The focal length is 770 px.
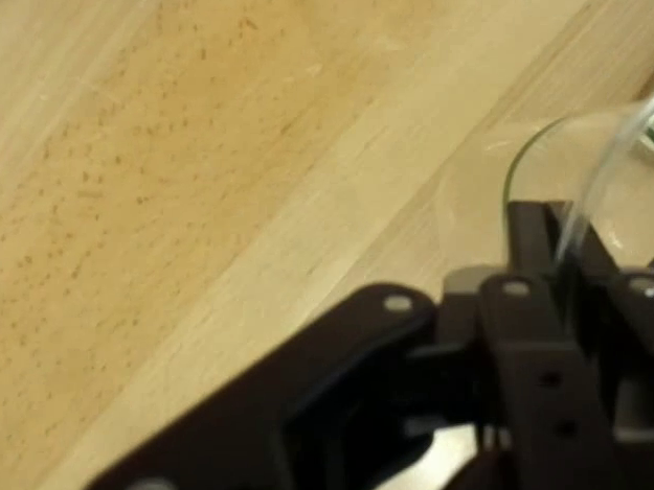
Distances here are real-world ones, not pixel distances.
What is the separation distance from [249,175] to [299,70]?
0.048m

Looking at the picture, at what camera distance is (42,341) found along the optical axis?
0.333m

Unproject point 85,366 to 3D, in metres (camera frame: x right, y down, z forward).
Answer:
(-0.101, 0.051, 0.340)

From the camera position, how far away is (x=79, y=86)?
0.306 meters

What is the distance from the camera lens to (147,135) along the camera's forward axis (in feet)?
1.035

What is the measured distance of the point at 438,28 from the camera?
0.320 m

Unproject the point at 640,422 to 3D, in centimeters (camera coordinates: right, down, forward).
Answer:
(4.6, 2.6, 10.8)

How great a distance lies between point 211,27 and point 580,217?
0.661 feet

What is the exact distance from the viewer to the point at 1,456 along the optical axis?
1.133ft

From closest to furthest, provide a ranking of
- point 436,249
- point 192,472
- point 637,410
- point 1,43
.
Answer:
point 192,472 < point 637,410 < point 1,43 < point 436,249

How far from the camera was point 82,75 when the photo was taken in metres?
0.305

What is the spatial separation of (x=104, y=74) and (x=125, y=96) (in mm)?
11

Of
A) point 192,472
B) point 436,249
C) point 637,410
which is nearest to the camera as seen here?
point 192,472

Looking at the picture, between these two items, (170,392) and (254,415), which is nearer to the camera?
(254,415)

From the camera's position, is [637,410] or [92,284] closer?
[637,410]

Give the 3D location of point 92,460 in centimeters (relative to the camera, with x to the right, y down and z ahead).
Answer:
(-10.1, 9.4, 35.3)

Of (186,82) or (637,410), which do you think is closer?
(637,410)

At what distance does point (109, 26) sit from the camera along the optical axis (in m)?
0.300

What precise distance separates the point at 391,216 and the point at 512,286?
218 millimetres

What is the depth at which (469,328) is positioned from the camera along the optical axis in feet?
0.405

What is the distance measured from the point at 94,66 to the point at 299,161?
87 millimetres

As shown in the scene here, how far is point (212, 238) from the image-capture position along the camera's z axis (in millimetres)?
332
